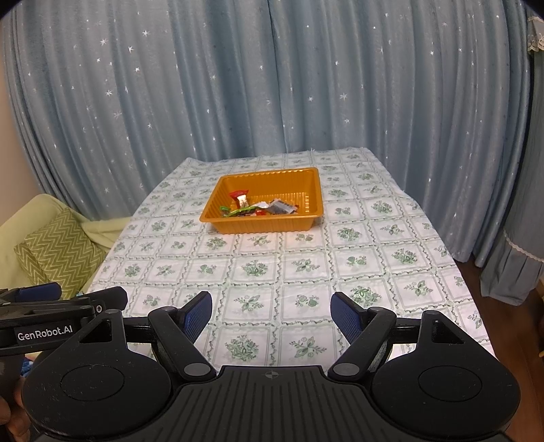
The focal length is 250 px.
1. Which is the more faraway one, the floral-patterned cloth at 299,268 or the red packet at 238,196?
The red packet
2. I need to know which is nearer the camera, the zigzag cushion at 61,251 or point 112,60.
Point 112,60
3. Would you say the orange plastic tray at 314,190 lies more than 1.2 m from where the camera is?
No
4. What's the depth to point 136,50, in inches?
29.0 in
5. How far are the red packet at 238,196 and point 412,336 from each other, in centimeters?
60.7 cm
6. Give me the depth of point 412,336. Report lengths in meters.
0.078 m
